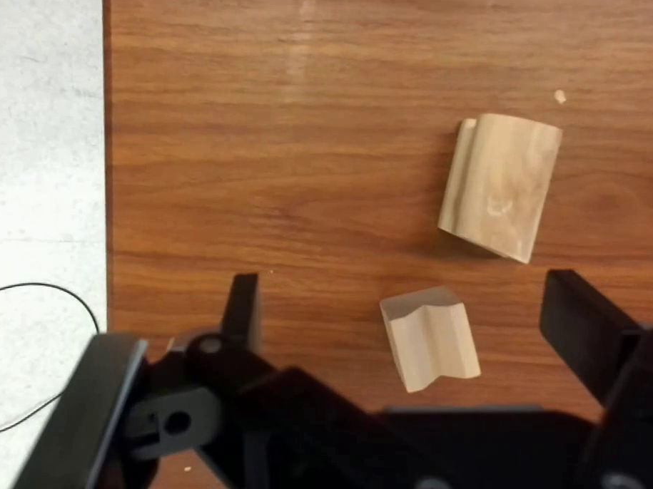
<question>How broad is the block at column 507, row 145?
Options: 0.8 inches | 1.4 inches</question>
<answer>1.4 inches</answer>
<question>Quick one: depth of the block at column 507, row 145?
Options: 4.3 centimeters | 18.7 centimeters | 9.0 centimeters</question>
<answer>18.7 centimeters</answer>
